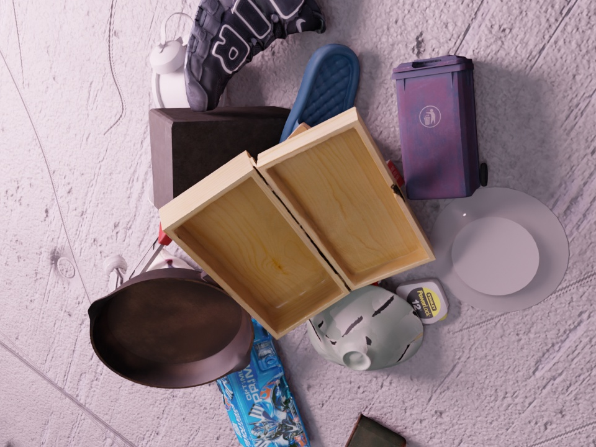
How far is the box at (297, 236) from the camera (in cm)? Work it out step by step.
Edges: (170, 238), (370, 135)
True size ≈ 27.4 cm
Apparent size = √((370 - 170)² + (238 - 135)²) = 225 px
Focal length ≈ 570 px
Distance = focal length · true size / apparent size = 570 · 27.4 / 225 = 69.4 cm
